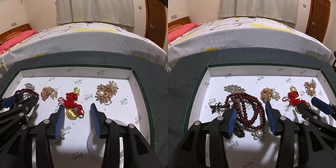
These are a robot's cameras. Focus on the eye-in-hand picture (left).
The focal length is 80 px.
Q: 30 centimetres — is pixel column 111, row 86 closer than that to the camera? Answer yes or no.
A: yes
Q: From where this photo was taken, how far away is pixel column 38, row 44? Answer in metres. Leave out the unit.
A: 0.364
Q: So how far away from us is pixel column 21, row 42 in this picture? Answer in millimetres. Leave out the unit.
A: 611
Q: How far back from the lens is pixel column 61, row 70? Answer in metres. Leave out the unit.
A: 0.186
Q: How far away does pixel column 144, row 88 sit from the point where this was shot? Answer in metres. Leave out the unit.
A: 0.115
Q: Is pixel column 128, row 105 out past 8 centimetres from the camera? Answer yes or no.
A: yes
